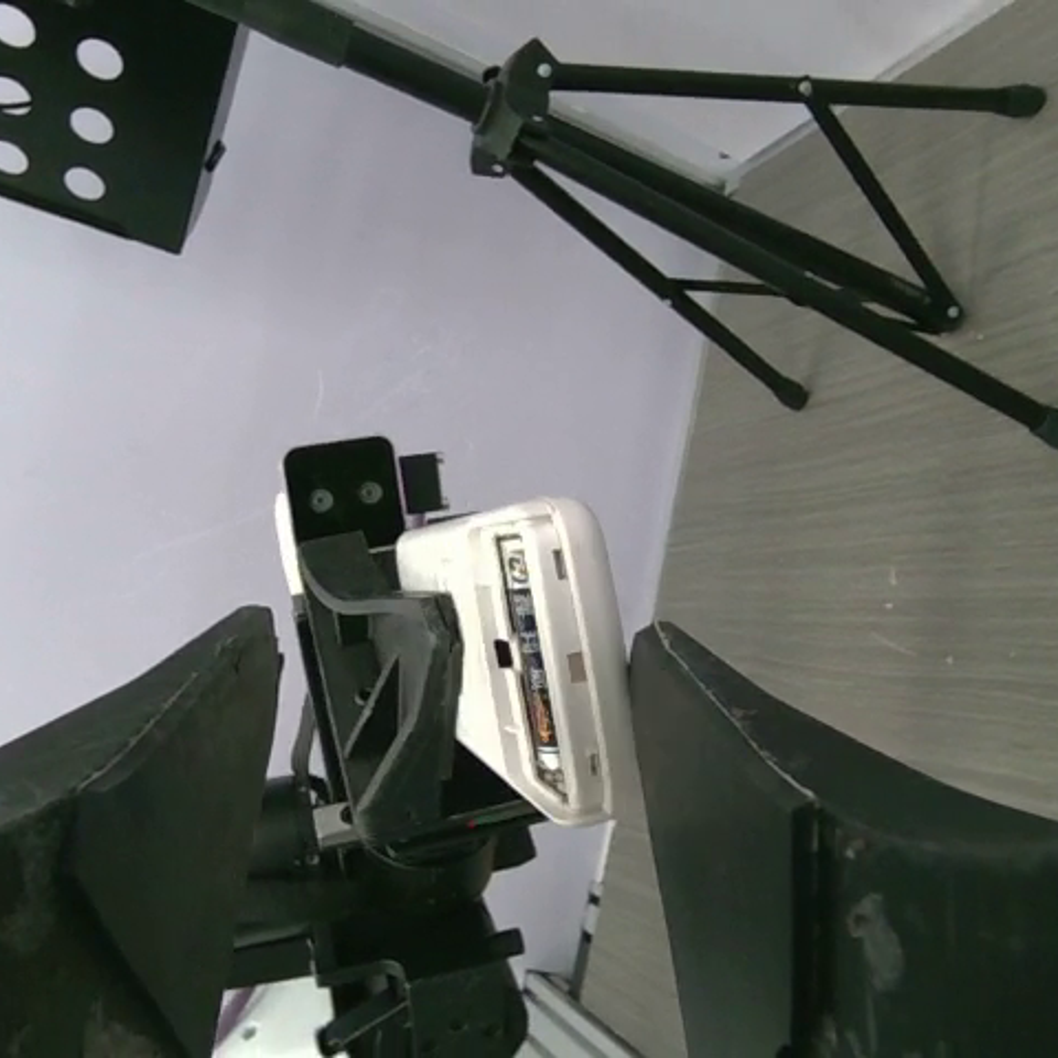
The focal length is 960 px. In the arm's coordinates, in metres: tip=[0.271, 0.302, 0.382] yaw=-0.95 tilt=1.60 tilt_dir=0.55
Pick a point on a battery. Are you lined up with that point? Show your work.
Battery: pixel (514, 560)
Spot straight below the gripper: (538, 664)
Gap right in the image ≈ 0.004 m
Gap up in the image ≈ 0.017 m
Image right, in the arm's axes = (cos(yaw), sin(yaw)) = (cos(-0.95), sin(-0.95)) = (0.582, -0.813)
Image up, in the arm's axes = (-sin(yaw), cos(yaw)) = (0.813, 0.582)
Move = gap right * image right + gap up * image up = 0.004 * (0.582, -0.813) + 0.017 * (0.813, 0.582) = (0.016, 0.007) m
New position = tip + move = (0.271, 0.302) + (0.016, 0.007) = (0.287, 0.309) m
Length of the move = sqrt(0.016^2 + 0.007^2) = 0.017 m
Lined up (within 0.02 m)? 0.017 < 0.02, so yes
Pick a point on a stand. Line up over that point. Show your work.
Stand: pixel (655, 192)
Spot straight below the gripper: (538, 664)
Gap right in the image ≈ -0.048 m (as if seen from straight overhead; perspective puts the point's pixel right of the landing spot)
Gap up in the image ≈ 0.338 m
Image right, in the arm's axes = (cos(yaw), sin(yaw)) = (cos(-0.95), sin(-0.95)) = (0.582, -0.813)
Image up, in the arm's axes = (-sin(yaw), cos(yaw)) = (0.813, 0.582)
Move = gap right * image right + gap up * image up = -0.048 * (0.582, -0.813) + 0.338 * (0.813, 0.582) = (0.247, 0.236) m
New position = tip + move = (0.271, 0.302) + (0.247, 0.236) = (0.518, 0.538) m
Length of the move = sqrt(0.247^2 + 0.236^2) = 0.342 m
Lined up before the move (within 0.02 m)? 0.342 >= 0.02, so no
